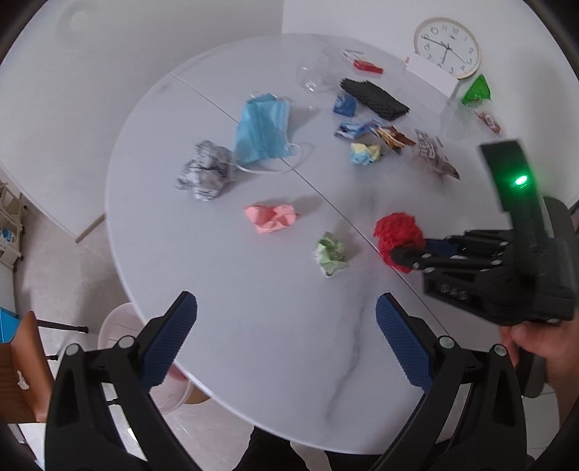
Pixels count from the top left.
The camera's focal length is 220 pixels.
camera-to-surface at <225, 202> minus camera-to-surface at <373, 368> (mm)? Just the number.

72

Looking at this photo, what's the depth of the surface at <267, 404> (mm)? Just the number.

161

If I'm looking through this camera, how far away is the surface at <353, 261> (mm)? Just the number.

228

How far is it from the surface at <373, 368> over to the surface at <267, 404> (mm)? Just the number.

108

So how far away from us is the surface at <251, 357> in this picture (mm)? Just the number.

181

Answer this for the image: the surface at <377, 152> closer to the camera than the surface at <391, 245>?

No.

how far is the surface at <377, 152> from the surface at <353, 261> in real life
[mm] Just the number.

152

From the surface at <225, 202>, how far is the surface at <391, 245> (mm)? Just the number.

187

